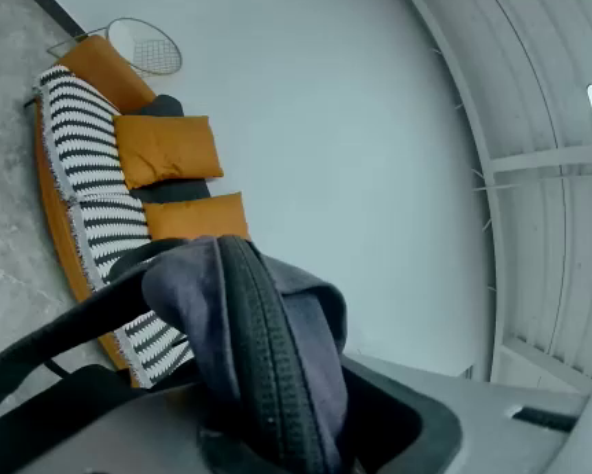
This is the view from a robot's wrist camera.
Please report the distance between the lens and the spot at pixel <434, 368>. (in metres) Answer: 1.58
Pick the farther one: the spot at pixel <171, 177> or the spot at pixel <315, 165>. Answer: spot at pixel <315, 165>
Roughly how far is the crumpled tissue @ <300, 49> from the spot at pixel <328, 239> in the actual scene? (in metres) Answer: Not visible.
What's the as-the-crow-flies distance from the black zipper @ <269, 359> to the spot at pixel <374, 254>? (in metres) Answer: 1.44
